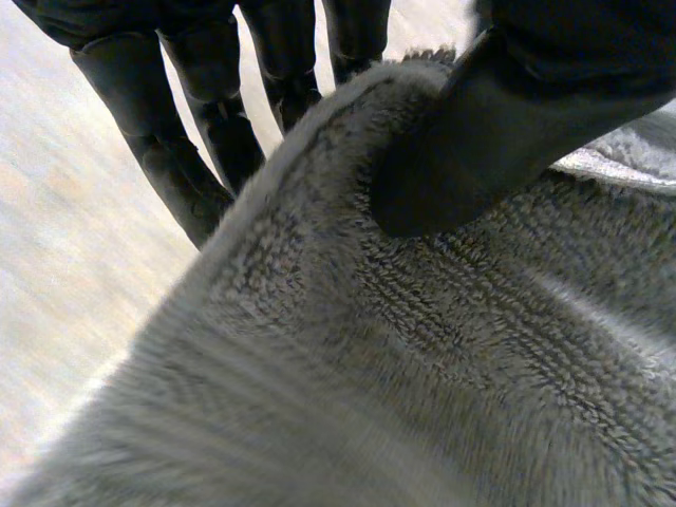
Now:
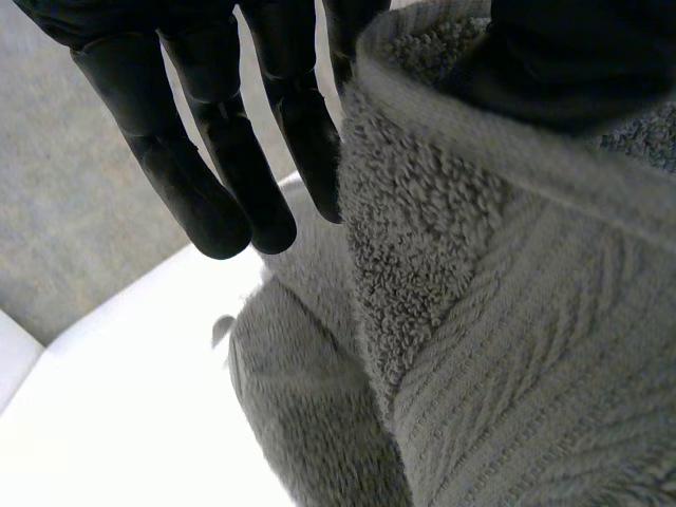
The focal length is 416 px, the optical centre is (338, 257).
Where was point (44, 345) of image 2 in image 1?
out of view
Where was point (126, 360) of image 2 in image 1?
out of view
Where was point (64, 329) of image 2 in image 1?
out of view
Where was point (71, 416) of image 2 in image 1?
out of view
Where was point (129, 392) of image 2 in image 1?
out of view
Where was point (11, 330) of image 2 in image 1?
out of view
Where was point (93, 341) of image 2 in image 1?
out of view
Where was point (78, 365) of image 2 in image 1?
out of view
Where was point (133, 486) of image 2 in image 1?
out of view
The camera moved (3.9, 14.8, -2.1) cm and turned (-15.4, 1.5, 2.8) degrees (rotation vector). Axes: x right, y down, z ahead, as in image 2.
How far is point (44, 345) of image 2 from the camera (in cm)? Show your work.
Same point in image 1: out of view, so can't triangulate
Depth ≈ 64.8 cm
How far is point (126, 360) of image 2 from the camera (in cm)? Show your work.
Same point in image 1: out of view, so can't triangulate
Depth ≈ 45.1 cm
